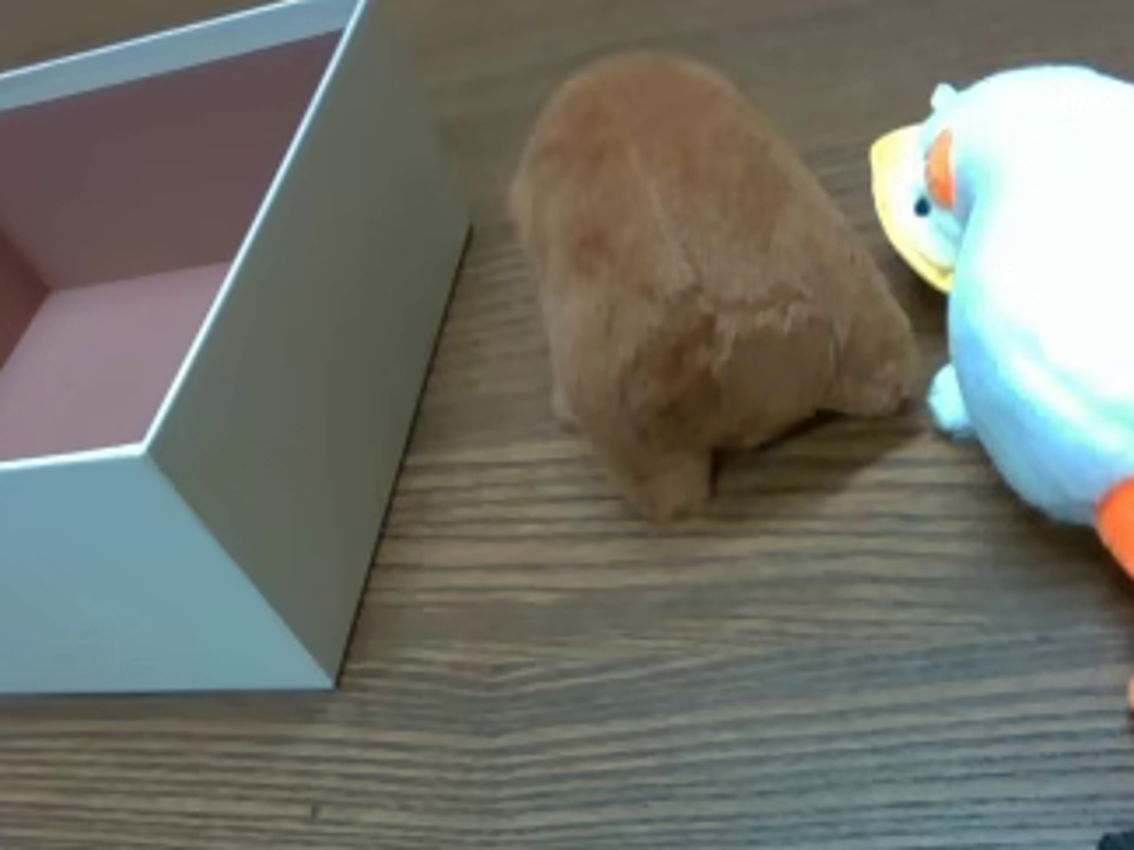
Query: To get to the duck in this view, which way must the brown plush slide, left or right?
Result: right
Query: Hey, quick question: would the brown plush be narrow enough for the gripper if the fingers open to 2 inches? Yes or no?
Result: No
